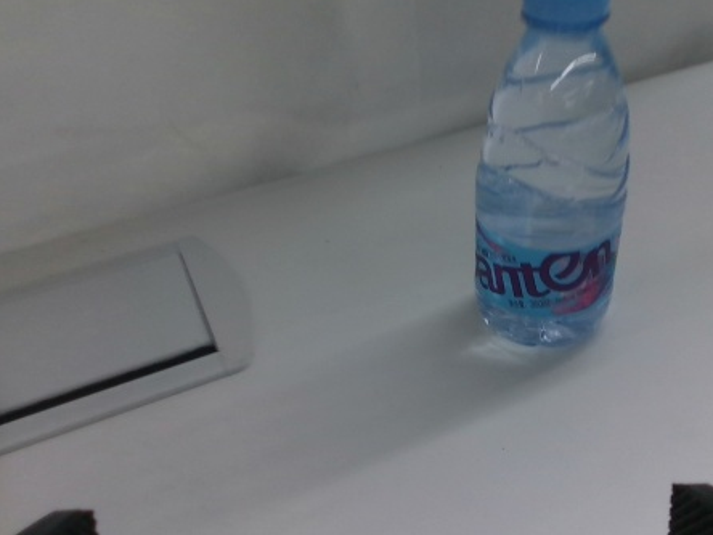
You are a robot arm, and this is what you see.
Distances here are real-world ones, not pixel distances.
Input: dist point (185, 510) to point (556, 37)? A rough figure will do.
Output: 22 cm
Input: dist point (85, 77) to point (652, 441)? A rough figure will do.
Output: 32 cm
Input: dist point (432, 40) to point (424, 262)? A rough figure will do.
Output: 16 cm
Input: How far does point (424, 262) lie from the point of view of this shot? A rough figure will do.
Output: 38 cm
Input: Depth check: which is nearer the camera, point (550, 471) or point (85, 77)?
Output: point (550, 471)
Input: For this image, determine the depth of point (185, 510). A rough figure will do.
Output: 29 cm
